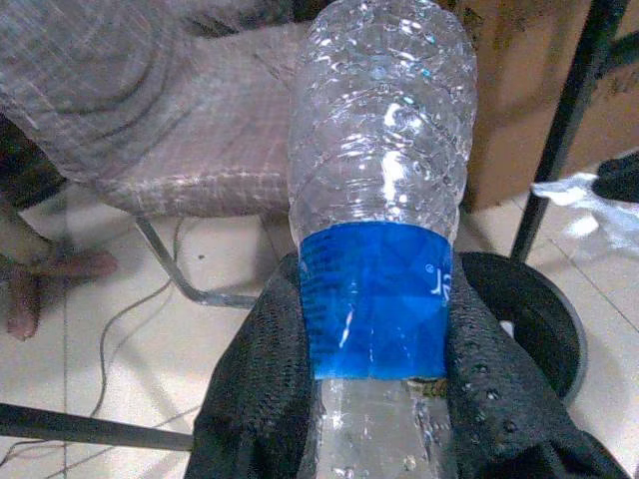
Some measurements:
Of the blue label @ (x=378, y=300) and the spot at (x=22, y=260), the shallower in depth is the blue label @ (x=378, y=300).
